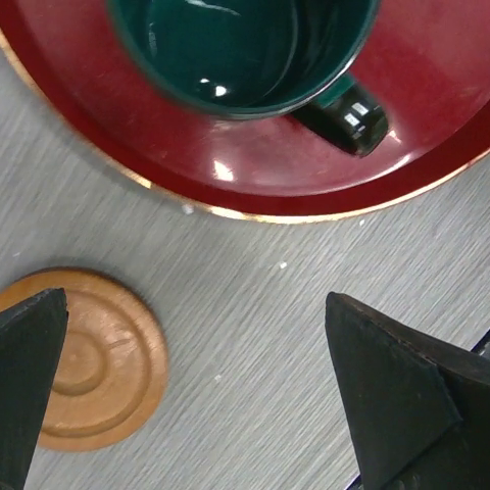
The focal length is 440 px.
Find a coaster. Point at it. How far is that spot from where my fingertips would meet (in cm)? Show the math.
Where the fingertips would meet: pixel (194, 301), depth ~ 14.9 cm
Coaster: pixel (113, 366), depth ~ 24.8 cm
Ahead = object depth - fingertip depth = 24.8 - 14.9 = 9.9 cm
Right of the fingertips ~ -4.7 cm
Down from the fingertips ~ 4.9 cm
Total distance = sqrt(ahead**2 + right**2 + down**2) = sqrt(9.9**2 + (-4.7)**2 + 4.9**2) = 12.0 cm
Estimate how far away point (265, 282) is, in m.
0.25
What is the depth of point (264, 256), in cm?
24.7
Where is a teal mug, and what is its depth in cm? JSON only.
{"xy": [248, 58], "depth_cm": 22.0}
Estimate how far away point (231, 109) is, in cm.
14.5
